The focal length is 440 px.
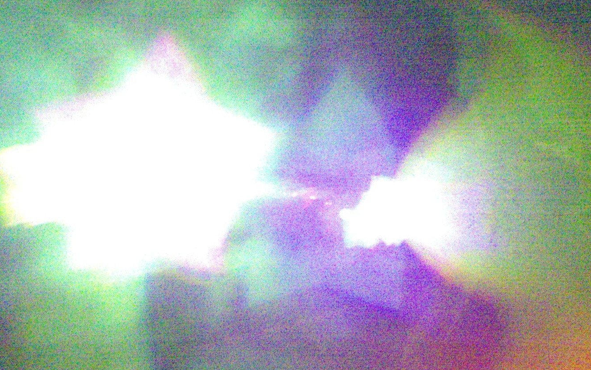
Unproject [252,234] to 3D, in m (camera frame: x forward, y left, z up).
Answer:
(12.16, 1.21, -1.31)

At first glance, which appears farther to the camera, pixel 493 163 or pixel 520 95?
pixel 520 95

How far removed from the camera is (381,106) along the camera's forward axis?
4181 cm

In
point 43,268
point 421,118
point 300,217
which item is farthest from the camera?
point 421,118

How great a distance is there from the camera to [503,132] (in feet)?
139

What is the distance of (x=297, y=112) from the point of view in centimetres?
4338

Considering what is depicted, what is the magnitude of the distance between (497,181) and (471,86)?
12.6m

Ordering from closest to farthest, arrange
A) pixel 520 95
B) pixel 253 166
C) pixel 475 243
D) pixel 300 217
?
pixel 475 243 → pixel 300 217 → pixel 520 95 → pixel 253 166

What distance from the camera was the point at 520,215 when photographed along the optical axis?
2380 cm

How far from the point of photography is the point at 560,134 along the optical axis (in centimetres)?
4487

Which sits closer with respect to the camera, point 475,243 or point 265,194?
point 475,243

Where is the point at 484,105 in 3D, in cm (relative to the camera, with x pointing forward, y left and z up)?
(4471, -1858, 757)

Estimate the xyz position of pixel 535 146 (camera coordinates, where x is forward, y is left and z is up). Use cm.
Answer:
(4322, -2279, 352)

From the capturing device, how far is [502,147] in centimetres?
4120

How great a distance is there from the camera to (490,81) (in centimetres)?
4070

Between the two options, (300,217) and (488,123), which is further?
(488,123)

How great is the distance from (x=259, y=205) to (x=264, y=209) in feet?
0.68

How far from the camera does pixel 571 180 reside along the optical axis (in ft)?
114

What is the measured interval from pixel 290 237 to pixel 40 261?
20.3ft

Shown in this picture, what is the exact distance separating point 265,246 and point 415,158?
34346 millimetres

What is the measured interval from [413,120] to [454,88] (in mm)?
7824

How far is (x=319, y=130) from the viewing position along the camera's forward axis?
42.0 meters

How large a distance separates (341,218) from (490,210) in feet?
38.8
